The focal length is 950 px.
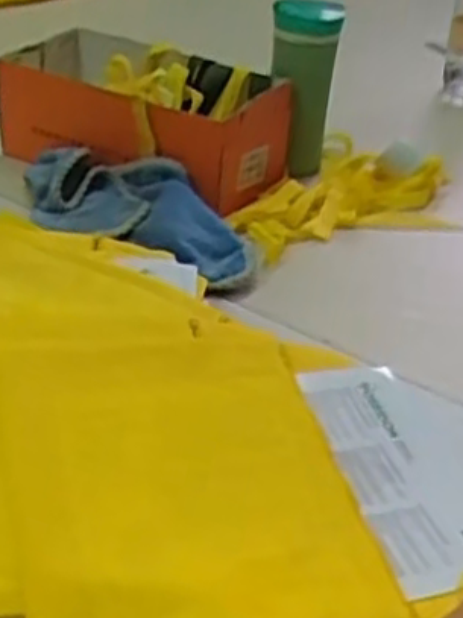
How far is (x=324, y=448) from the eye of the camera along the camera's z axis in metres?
0.698

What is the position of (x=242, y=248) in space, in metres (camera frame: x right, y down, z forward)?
(0.010, -0.059, 0.939)

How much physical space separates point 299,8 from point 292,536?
0.643 metres

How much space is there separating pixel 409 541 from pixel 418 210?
548 mm

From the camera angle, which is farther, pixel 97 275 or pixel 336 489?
pixel 97 275

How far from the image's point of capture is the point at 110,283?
0.786 meters

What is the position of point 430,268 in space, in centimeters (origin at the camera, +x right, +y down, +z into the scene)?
(20.2, -4.1, 99.7)

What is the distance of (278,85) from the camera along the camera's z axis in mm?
1035

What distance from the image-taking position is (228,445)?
26.52 inches

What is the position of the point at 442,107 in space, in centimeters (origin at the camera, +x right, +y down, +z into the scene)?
(31.1, -29.9, 146.0)

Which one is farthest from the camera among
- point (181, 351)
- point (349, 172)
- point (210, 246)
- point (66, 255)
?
point (349, 172)

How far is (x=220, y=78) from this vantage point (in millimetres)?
1072

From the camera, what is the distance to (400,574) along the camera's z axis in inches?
24.09

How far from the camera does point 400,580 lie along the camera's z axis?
0.607 metres

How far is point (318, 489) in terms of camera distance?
2.176ft

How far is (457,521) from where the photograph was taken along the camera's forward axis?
0.659 m

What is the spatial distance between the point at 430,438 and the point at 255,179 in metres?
0.416

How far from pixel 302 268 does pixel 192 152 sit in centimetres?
16.5

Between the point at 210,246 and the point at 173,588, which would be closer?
the point at 173,588

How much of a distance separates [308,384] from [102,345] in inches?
6.40

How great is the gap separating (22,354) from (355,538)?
0.891 ft

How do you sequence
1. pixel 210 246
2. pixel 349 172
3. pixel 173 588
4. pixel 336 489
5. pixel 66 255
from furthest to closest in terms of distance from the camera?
pixel 349 172
pixel 210 246
pixel 66 255
pixel 336 489
pixel 173 588

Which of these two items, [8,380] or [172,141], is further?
[172,141]
